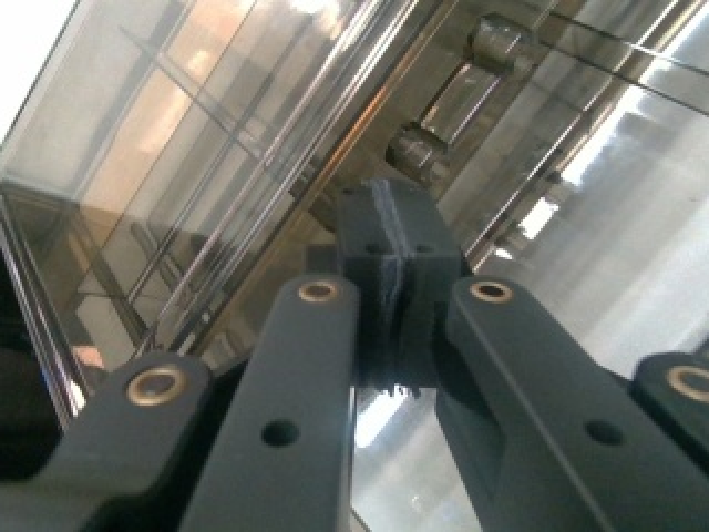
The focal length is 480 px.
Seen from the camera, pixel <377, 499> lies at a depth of 0.179 metres.
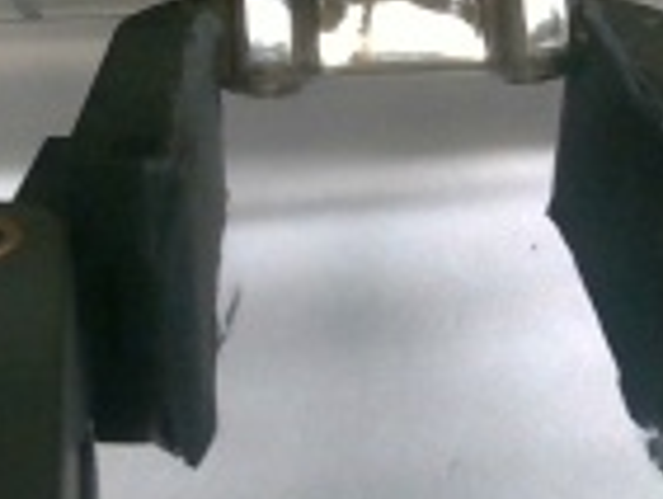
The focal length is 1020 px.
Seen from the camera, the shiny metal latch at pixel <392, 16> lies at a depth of 0.103 metres.
